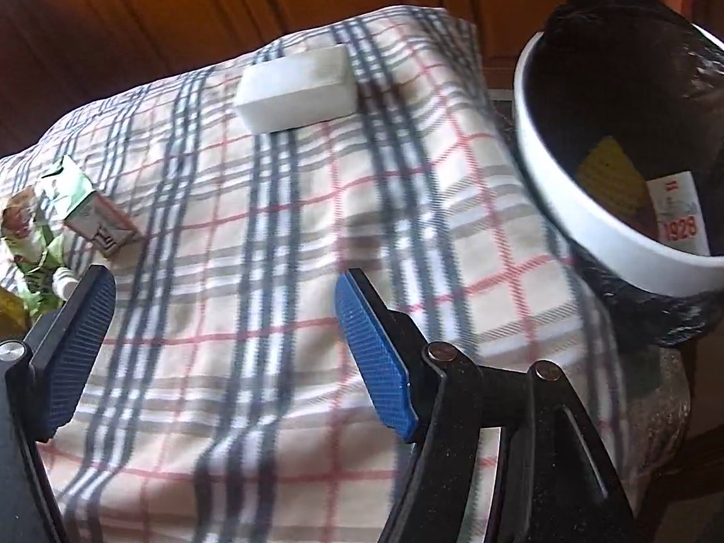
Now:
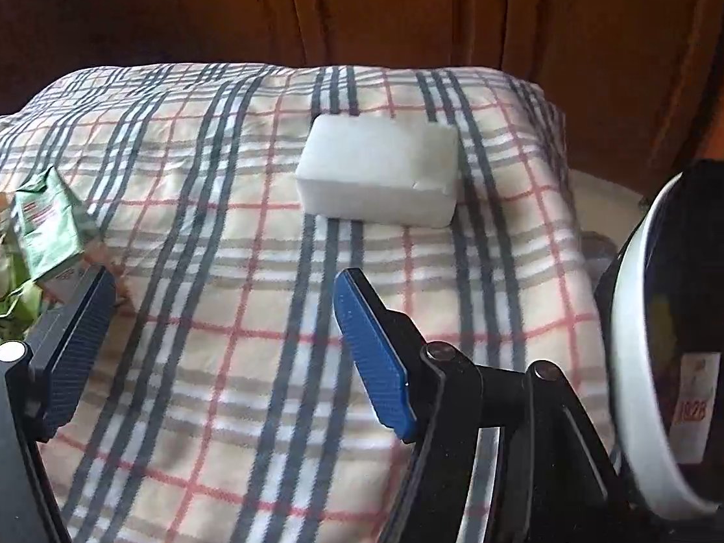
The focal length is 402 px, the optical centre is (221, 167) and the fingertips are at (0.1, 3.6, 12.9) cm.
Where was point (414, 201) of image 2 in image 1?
[318, 97]
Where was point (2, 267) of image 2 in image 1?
[35, 239]
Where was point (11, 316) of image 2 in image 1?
[42, 267]
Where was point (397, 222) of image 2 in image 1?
[317, 121]
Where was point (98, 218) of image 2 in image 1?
[107, 190]
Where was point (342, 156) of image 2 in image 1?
[263, 84]
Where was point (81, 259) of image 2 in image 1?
[96, 197]
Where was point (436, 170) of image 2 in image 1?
[328, 71]
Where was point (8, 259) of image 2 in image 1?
[38, 231]
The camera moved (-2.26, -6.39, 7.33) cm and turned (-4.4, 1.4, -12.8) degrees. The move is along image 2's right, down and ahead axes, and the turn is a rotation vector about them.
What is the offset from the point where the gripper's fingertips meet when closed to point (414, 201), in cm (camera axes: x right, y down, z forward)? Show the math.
Match in image 1: (318, 97)
Lens distortion: large, but it mostly cancels out here
Corrected for the turn = (318, 97) rotated by (4.4, -1.4, 12.8) degrees = (326, 88)
Shift in y = 88 - 201 = -113 px
Pixels from centre = 88 - 167 = -79 px
Depth = (focal length * move down - pixels from centre * move ahead) / shift = (402 * (-6.39) - (-79) * 7.33) / (-113) = (-2568.78 - (-579.07)) / (-113) = -1989.71 / (-113) = 17.6 cm
Right of the camera ≈ 9.3 cm
Down from the camera ≈ 1.6 cm
From the fingertips = (right, down, depth) - fingertips = (9.3, 1.6, 17.6) - (0.1, 3.6, 12.9) = (9.2, -2.0, 4.7) cm
Is that point where the fingertips would close? no
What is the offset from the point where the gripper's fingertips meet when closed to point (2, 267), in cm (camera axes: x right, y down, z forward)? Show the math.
Match in image 1: (35, 239)
Lens distortion: too large to triangulate
Depth ≈ 21.7 cm
Right of the camera ≈ -13.5 cm
Down from the camera ≈ 6.2 cm
From the fingertips = (right, down, depth) - fingertips = (-13.5, 6.2, 21.7) - (0.1, 3.6, 12.9) = (-13.6, 2.6, 8.8) cm
Is that point where the fingertips would close? no
